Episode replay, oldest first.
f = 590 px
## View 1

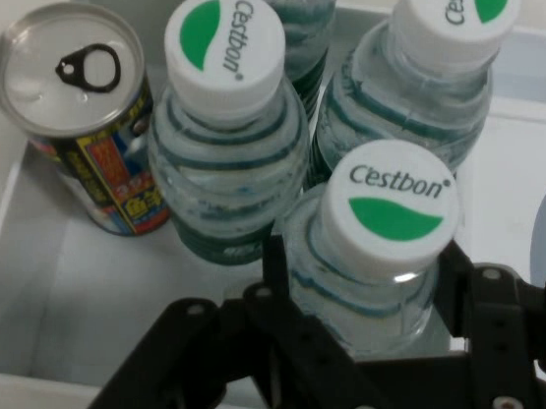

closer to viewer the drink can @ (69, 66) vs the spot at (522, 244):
drink can @ (69, 66)
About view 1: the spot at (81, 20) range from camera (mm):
212
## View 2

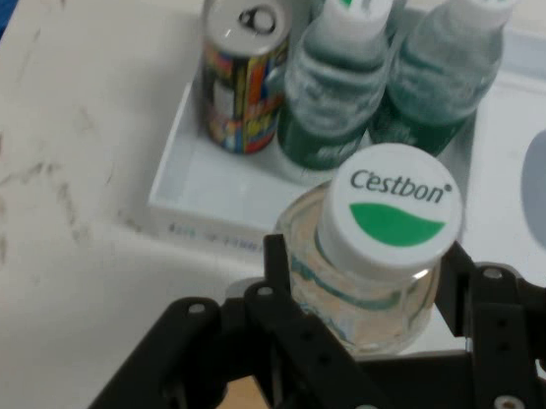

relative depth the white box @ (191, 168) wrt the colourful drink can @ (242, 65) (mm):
116
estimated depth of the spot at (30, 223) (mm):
446
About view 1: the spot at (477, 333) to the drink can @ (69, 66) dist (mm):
161
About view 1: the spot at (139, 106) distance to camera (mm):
217
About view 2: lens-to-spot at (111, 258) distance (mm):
440
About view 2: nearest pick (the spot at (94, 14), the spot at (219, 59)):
spot at (219, 59)
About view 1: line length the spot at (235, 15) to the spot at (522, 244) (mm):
248
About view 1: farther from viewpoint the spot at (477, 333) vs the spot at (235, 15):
spot at (235, 15)
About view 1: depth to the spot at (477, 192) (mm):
351
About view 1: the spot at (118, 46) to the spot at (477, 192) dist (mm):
230
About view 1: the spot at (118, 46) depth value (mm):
210
